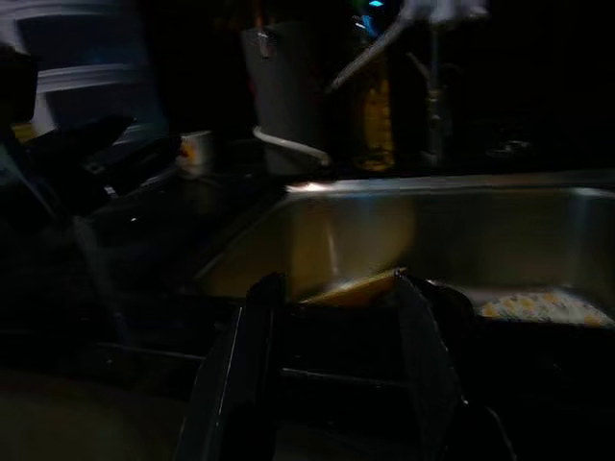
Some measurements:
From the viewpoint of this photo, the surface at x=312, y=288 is 681 millimeters away.
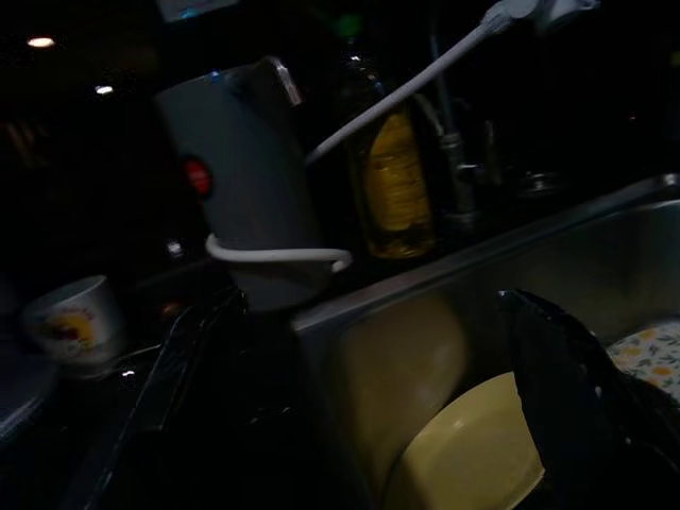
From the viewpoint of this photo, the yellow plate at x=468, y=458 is 437 millimeters away.
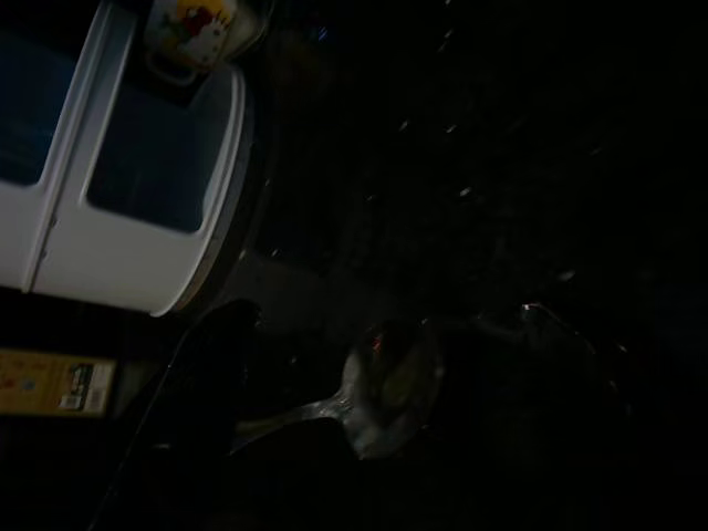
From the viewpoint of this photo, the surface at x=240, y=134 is 342 millimeters away.
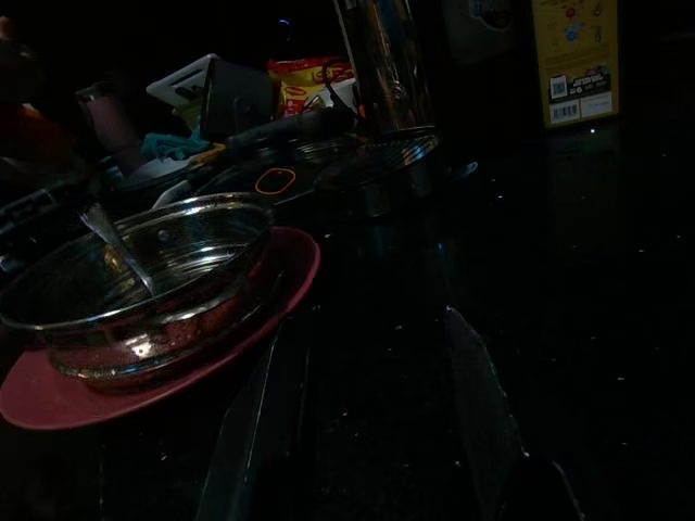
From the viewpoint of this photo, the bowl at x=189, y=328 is 214 millimeters away.
